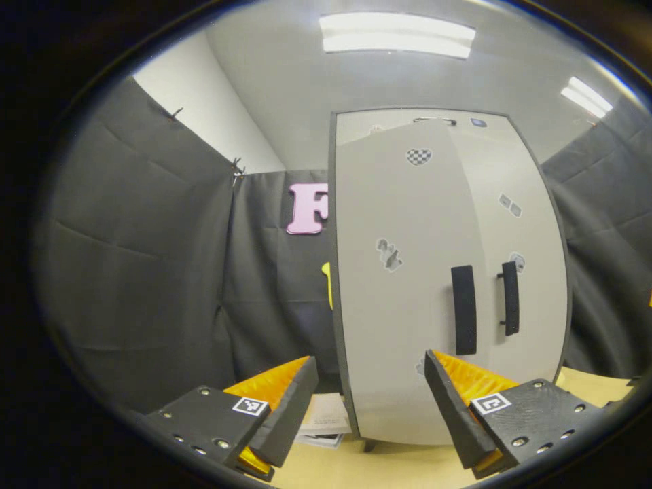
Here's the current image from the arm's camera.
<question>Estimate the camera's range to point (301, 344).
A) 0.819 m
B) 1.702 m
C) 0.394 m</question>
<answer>A</answer>
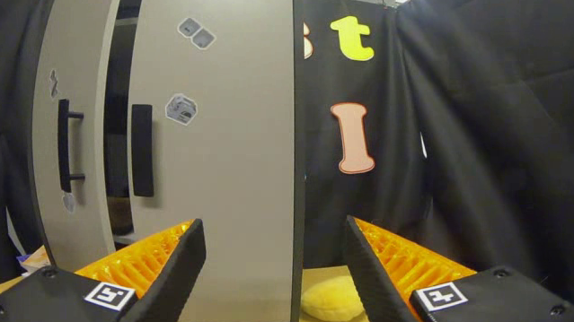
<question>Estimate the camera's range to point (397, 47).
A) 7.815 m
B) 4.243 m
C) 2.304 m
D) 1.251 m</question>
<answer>D</answer>
